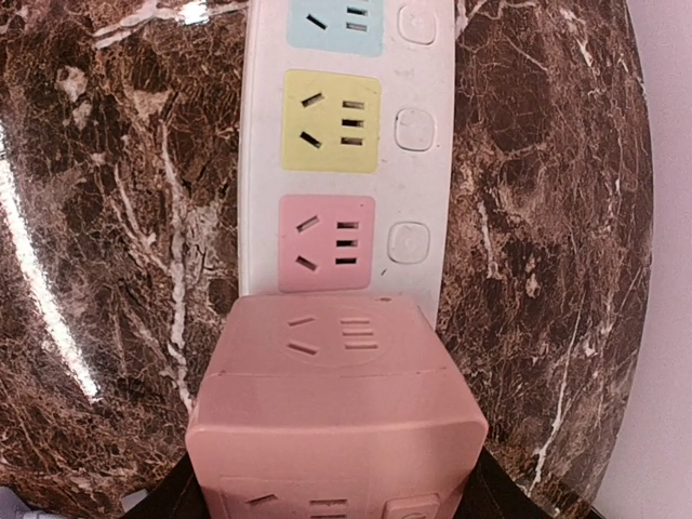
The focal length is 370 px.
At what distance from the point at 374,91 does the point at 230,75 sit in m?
0.058

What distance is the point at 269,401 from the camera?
68mm

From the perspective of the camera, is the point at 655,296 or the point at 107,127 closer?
the point at 107,127

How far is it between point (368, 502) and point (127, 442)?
0.145 m

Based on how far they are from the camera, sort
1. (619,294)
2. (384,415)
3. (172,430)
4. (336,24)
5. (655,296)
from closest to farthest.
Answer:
(384,415)
(336,24)
(172,430)
(619,294)
(655,296)

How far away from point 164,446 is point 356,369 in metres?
0.139

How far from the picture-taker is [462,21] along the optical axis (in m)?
0.151

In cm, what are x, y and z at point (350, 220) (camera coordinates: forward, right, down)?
(12.7, 0.5, -1.4)

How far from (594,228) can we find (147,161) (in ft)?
0.866

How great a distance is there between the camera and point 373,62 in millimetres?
116

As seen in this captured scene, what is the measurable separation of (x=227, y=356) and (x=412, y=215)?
0.085 metres

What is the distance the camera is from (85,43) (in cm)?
10.8

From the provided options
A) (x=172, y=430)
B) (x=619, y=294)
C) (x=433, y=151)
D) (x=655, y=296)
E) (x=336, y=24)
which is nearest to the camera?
(x=336, y=24)

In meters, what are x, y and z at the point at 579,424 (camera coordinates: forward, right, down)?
(0.270, 0.226, 0.152)

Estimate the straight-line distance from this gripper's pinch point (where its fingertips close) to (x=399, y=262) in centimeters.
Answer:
7.2

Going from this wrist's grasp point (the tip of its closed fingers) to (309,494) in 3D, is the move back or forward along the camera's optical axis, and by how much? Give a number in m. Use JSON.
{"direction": "back", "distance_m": 0.028}

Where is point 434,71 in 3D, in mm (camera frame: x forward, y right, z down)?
(124, 37, -71)

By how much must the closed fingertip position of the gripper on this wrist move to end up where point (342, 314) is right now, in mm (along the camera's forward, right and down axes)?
(9, 1, -37)

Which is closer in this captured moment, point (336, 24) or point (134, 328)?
point (336, 24)

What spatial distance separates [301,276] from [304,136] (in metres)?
0.047

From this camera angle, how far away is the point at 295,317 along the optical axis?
0.328ft

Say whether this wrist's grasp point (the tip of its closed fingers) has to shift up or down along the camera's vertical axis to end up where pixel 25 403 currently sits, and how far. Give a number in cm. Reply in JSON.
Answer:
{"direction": "down", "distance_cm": 2.0}

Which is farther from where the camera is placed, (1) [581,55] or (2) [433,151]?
(1) [581,55]

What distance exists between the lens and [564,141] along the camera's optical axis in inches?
7.35

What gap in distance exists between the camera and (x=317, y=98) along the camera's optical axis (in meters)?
0.114

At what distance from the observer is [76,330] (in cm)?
13.3

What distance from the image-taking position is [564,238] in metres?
0.203
